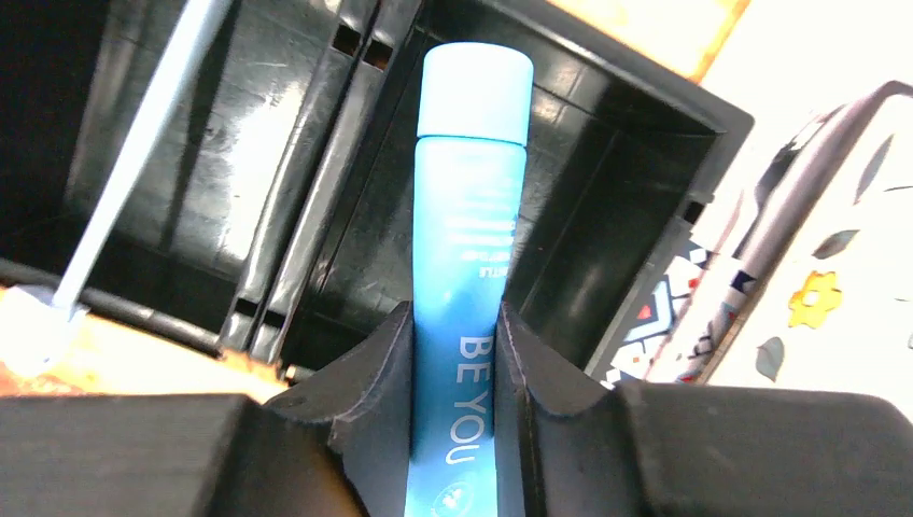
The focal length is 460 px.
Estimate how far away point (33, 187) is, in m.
0.186
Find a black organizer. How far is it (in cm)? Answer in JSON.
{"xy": [603, 215], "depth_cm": 20.1}
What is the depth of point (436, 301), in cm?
11.3
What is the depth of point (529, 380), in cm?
8.2
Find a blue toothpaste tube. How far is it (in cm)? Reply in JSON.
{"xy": [473, 194], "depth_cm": 10.9}
